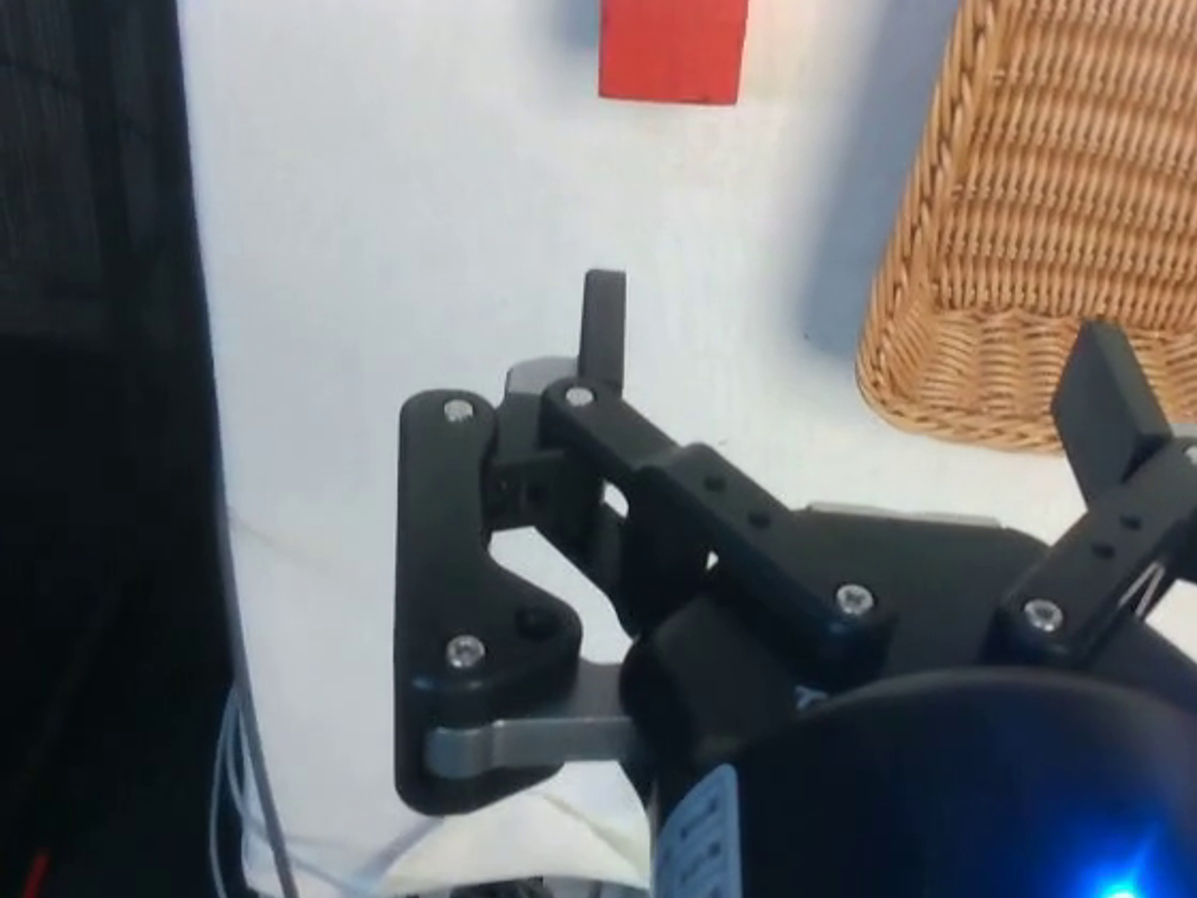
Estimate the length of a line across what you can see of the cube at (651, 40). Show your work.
Real span: about 4.9 cm
Opposite edges: (600, 39), (743, 43)
Span in the image = sqrt((743 - 600)^2 + (43 - 39)^2) = 143 px
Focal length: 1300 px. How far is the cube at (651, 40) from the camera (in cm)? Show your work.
Distance from the camera = focal length * real span / span in the image = 1300 * 4.9 / 143 = 44.5 cm
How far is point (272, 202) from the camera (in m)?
0.539
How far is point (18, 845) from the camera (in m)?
1.028
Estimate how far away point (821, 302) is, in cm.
57.0
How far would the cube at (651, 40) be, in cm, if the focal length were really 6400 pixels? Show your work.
Distance from the camera = focal length * real span / span in the image = 6400 * 4.9 / 143 = 219.3 cm
